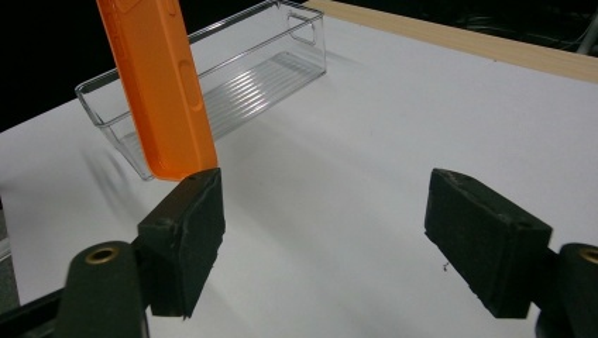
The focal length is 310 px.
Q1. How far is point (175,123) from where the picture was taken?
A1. Point (175,123) sits about 18.3 cm away.

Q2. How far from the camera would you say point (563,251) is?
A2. The depth is 6.2 cm.

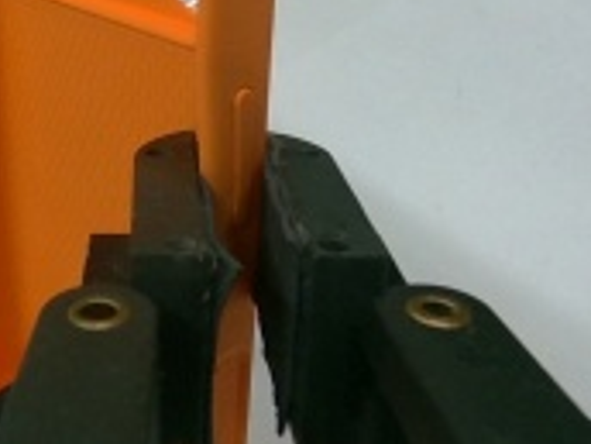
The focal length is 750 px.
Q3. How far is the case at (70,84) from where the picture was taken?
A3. The case at (70,84) sits about 10.3 cm away.

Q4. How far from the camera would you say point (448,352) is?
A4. The depth is 6.6 cm.

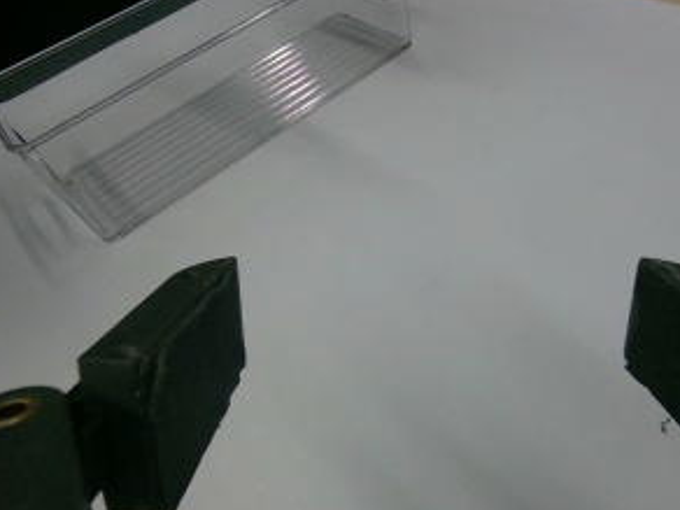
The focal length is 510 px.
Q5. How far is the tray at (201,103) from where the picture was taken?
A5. The tray at (201,103) sits about 38.2 cm away.

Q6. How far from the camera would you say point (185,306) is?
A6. The depth is 7.9 cm.

